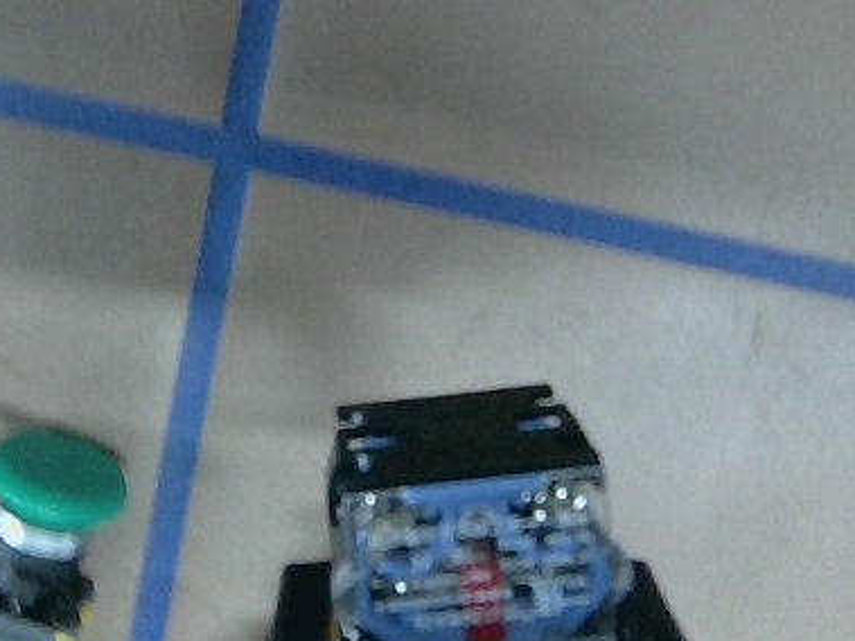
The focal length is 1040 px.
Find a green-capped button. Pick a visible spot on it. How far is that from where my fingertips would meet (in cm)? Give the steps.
Where the fingertips would meet: pixel (474, 613), depth ≈ 16.0 cm
Green-capped button: pixel (55, 477), depth ≈ 30.2 cm
Forward = object depth - fingertip depth = 30.2 - 16.0 = 14.2 cm
Right of the fingertips ≈ -11.1 cm
Down from the fingertips ≈ 1.2 cm
Straight-line distance = sqrt(forward^2 + right^2 + down^2) = sqrt(14.2^2 + (-11.1)^2 + 1.2^2) = 18.1 cm
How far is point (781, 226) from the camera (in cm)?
31.4
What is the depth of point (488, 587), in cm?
13.6
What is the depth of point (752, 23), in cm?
30.0
